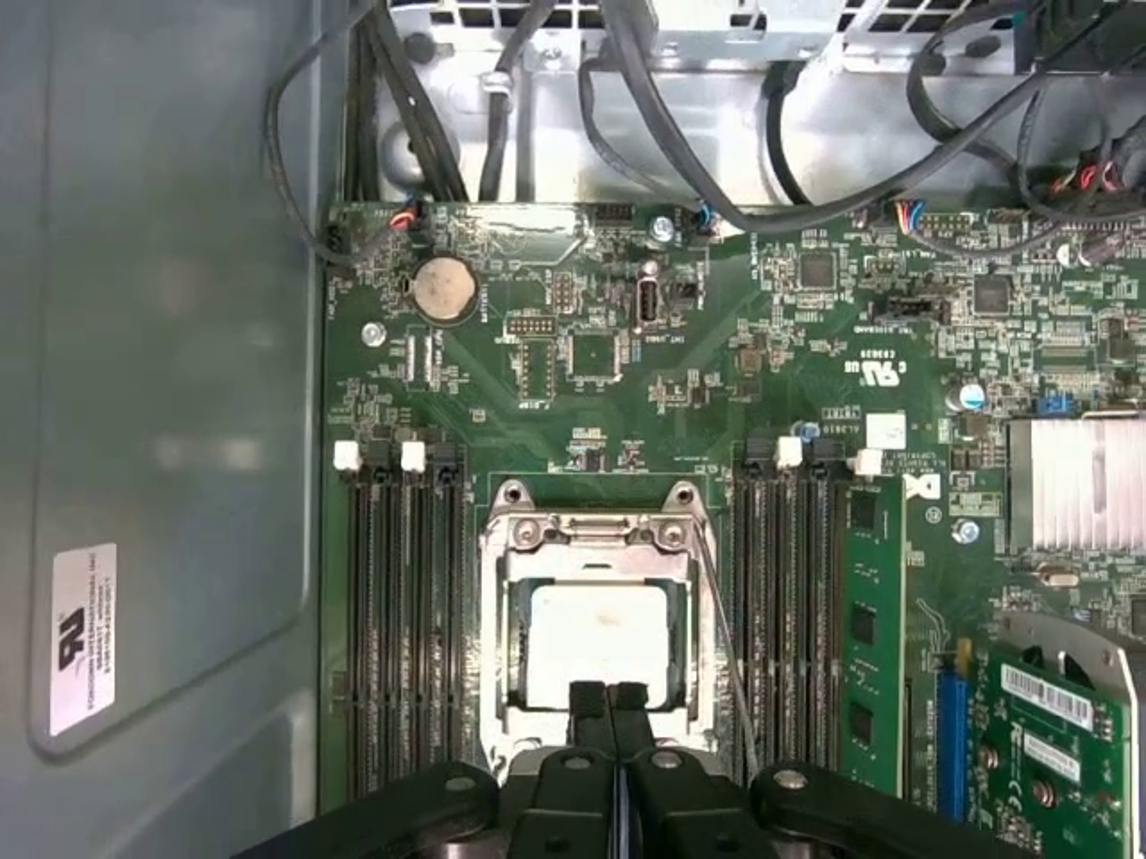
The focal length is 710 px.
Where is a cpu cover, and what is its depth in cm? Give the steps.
Position in the image: (591, 534)
Endpoints: (482, 624), (715, 624)
Span in the image = 715 - 482 = 233 px
Physical span ≈ 7.5 cm
Depth = focal length × physical span / span in the image = 710 × 7.5 / 233 = 22.9 cm
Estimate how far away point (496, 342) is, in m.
0.233
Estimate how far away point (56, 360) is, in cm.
11.3
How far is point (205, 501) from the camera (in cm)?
16.3
